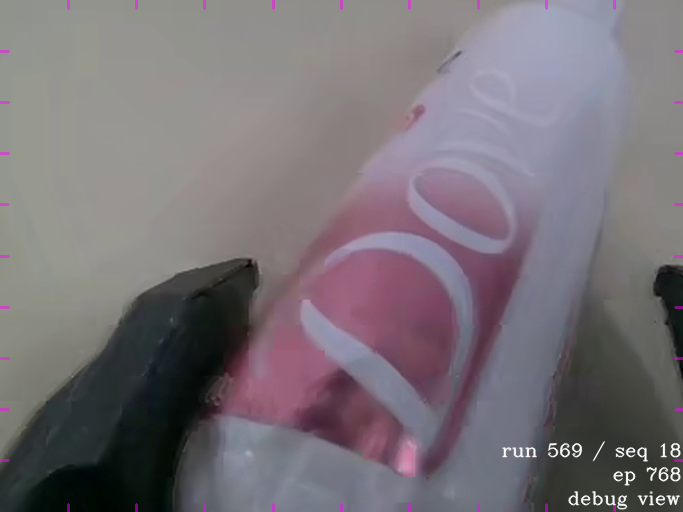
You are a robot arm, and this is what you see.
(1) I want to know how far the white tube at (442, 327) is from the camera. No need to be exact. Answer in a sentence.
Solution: The camera is separated from the white tube at (442, 327) by 70 millimeters.
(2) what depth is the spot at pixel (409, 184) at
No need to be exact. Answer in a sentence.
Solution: The camera is separated from the spot at pixel (409, 184) by 85 millimeters.
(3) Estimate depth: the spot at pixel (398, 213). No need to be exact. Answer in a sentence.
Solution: From where the picture was taken, the spot at pixel (398, 213) is about 81 millimeters away.
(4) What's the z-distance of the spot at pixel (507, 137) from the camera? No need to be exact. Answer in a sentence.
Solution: The camera is separated from the spot at pixel (507, 137) by 96 millimeters.
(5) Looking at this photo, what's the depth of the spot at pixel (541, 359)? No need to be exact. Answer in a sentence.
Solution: Measured from the camera, the spot at pixel (541, 359) is 76 millimeters away.
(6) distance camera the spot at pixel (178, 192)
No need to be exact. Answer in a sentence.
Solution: The spot at pixel (178, 192) lies at roughly 123 millimeters from the camera.
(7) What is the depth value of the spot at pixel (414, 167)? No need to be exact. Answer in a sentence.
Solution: The spot at pixel (414, 167) lies at roughly 88 millimeters from the camera.
